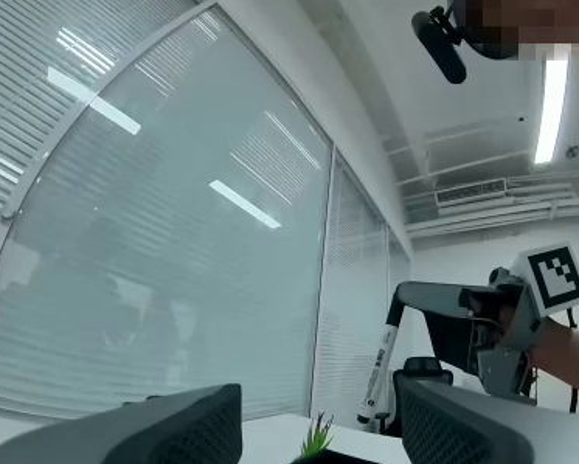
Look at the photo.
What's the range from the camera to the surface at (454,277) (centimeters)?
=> 261.1 centimeters
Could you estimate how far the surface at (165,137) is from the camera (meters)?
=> 0.666 meters
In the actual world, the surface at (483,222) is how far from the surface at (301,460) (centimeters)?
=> 325.2 centimeters
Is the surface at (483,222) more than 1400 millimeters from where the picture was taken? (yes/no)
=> yes
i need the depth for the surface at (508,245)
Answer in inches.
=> 93.1 inches
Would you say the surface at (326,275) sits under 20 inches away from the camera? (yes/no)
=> no
